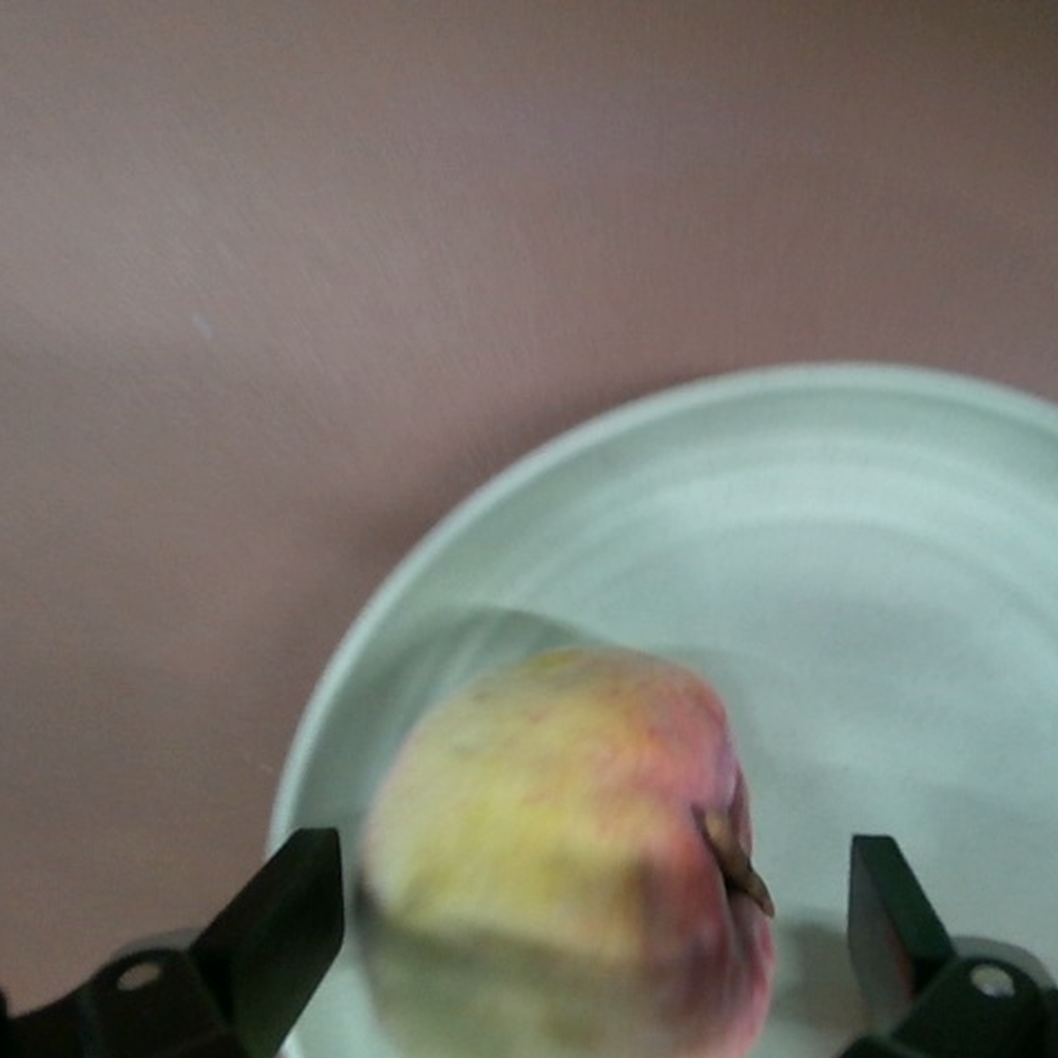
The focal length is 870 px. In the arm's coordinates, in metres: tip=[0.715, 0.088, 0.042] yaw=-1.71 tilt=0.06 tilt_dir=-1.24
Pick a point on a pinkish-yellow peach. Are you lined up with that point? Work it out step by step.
Pinkish-yellow peach: pixel (563, 860)
Going straight down, the gripper lands at: (602, 853)
Gap right in the image ≈ -0.005 m
Gap up in the image ≈ 0.010 m
Image right, in the arm's axes = (cos(yaw), sin(yaw)) = (cos(-1.71), sin(-1.71)) = (-0.139, -0.990)
Image up, in the arm's axes = (-sin(yaw), cos(yaw)) = (0.990, -0.139)
Move = gap right × image right + gap up × image up = -0.005 × (-0.139, -0.990) + 0.010 × (0.990, -0.139) = (0.011, 0.004) m
Target = tip + move = (0.715, 0.088) + (0.011, 0.004) = (0.726, 0.092) m
Distance to move = √(0.011² + 0.004²) = 0.012 m
Lined up (within 0.02 m)? 0.012 < 0.02, so yes
